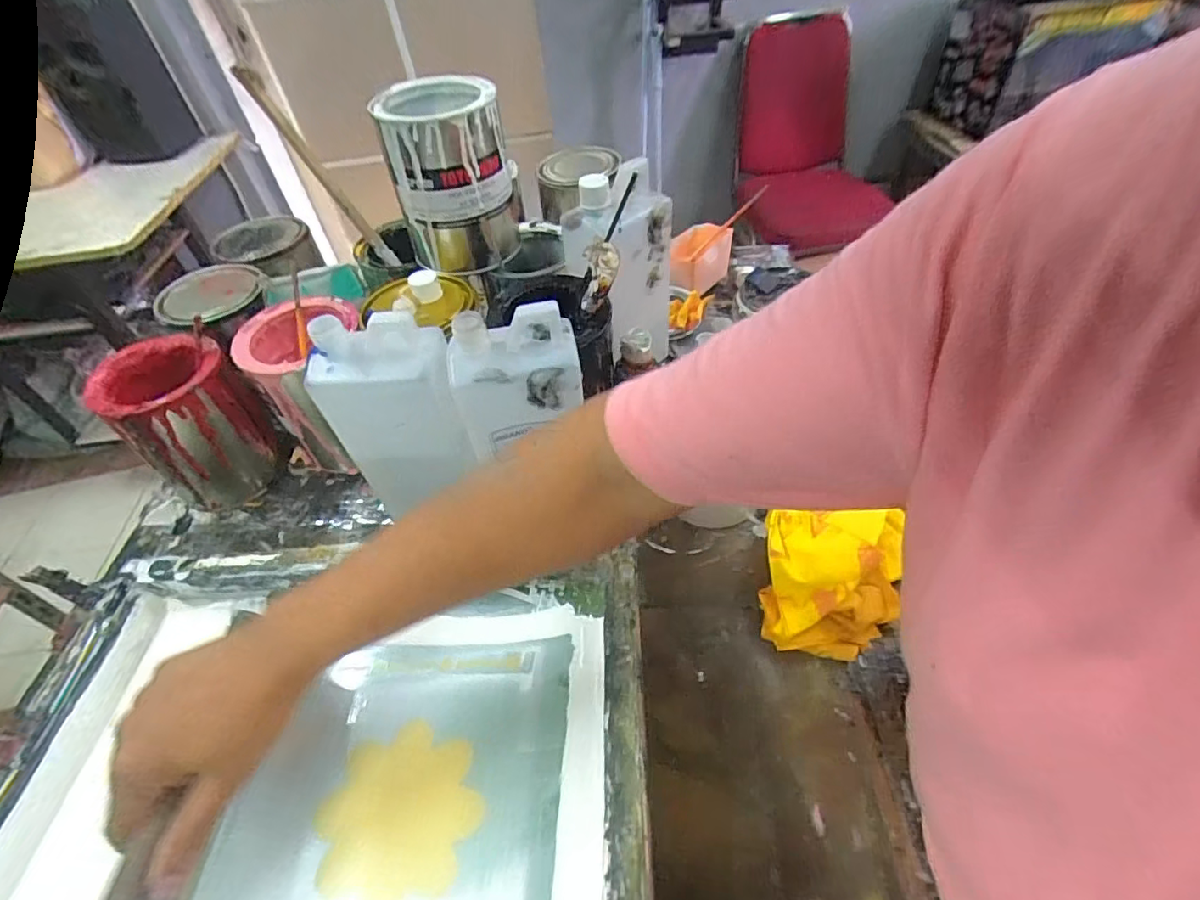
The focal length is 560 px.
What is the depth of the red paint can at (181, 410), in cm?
54.9
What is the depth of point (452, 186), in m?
0.475
